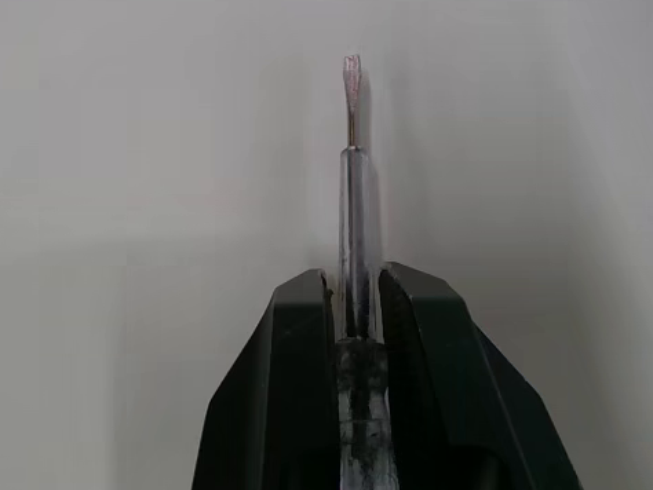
How far apart, point to point, are the thin screwdriver at (350, 175) and the spot at (327, 35)? Report lengths in centimetres. Reply in plain English. -> Around 3.6 cm, point to point.
What distance separates the spot at (469, 108) from the spot at (431, 401)? Report lengths in centimetres. Reply in plain English. -> approx 7.6 cm
the camera and the thin screwdriver at (350, 175) less than 5.5 cm apart? -> no
Is the spot at (299, 273) nearer to the point the photo was taken from than the spot at (401, 18)? -> yes
